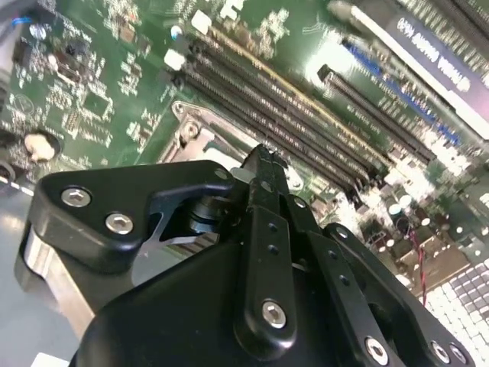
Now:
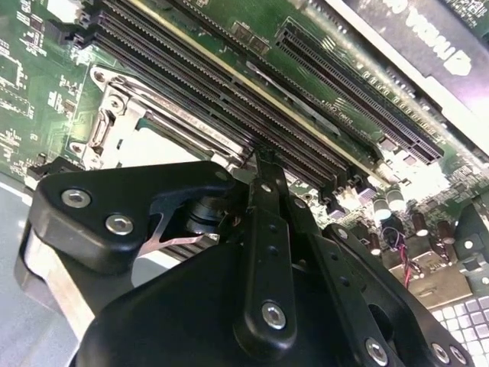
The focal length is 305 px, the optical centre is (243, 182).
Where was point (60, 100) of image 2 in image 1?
[138, 129]
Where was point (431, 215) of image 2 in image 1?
[429, 209]
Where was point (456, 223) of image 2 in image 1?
[447, 215]
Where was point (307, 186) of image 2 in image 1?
[335, 191]
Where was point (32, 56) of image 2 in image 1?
[124, 96]
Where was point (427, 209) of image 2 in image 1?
[426, 204]
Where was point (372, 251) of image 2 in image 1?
[387, 243]
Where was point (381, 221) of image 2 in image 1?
[393, 215]
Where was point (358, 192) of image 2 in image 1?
[379, 189]
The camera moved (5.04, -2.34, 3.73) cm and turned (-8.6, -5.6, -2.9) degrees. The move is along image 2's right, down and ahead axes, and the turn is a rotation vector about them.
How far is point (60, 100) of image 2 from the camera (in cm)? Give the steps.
In image 1: (138, 129)
Lens distortion: small
Without the rotation = (138, 129) rotated by (8.6, 5.6, 2.9) degrees = (171, 78)
Parallax in x = 171 - 60 = 111 px
Pixels from centre = 171 - 243 = -72 px
Depth = (focal length * move right - pixels from centre * move ahead) / parallax = (305 * 5.04 - (-72) * 3.73) / 111 = (1537.2 - (-268.56)) / 111 = 1805.76 / 111 = 16.3 cm
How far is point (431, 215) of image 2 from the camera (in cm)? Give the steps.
In image 1: (429, 209)
Lens distortion: small
Without the rotation = (429, 209) rotated by (8.6, 5.6, 2.9) degrees = (471, 174)
Parallax in y = 174 - 215 = -41 px
Pixels from centre = 174 - 182 = -8 px
Depth = (focal length * move down - pixels from centre * move ahead) / parallax = (305 * (-2.34) - (-8) * 3.73) / (-41) = (-713.7 - (-29.84)) / (-41) = -683.86 / (-41) = 16.7 cm
